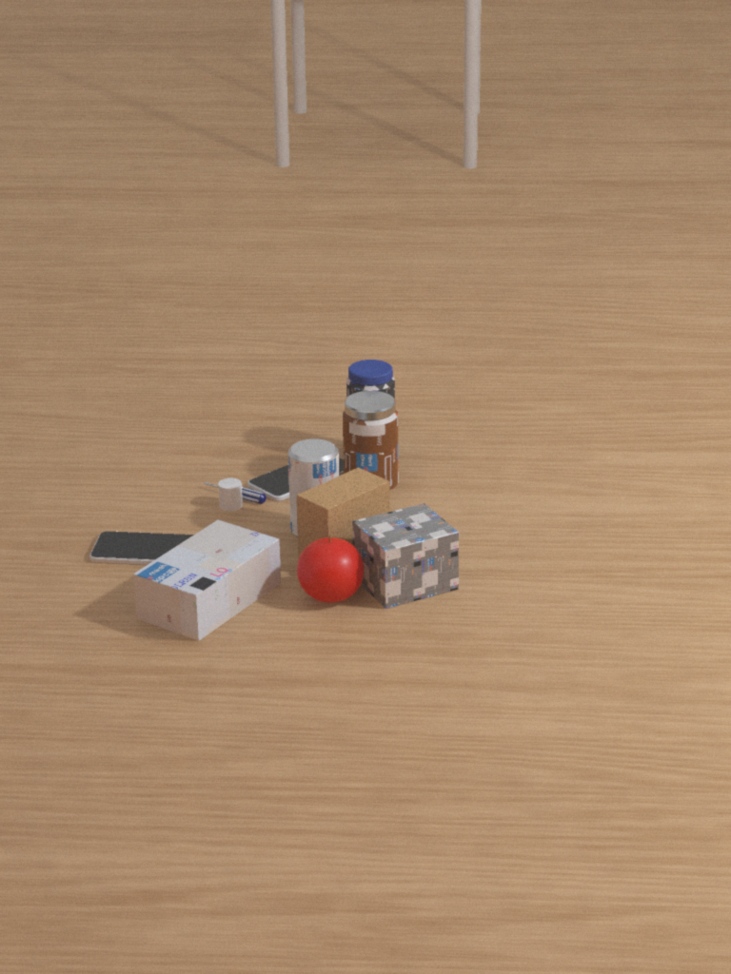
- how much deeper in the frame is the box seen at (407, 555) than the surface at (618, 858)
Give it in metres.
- 0.44 m
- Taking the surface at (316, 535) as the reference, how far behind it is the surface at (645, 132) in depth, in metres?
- 1.70 m
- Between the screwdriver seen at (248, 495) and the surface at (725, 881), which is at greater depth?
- the screwdriver seen at (248, 495)
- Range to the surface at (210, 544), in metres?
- 2.53 m
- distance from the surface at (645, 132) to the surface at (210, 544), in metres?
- 2.09 m
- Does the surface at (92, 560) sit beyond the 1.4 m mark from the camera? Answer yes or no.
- yes
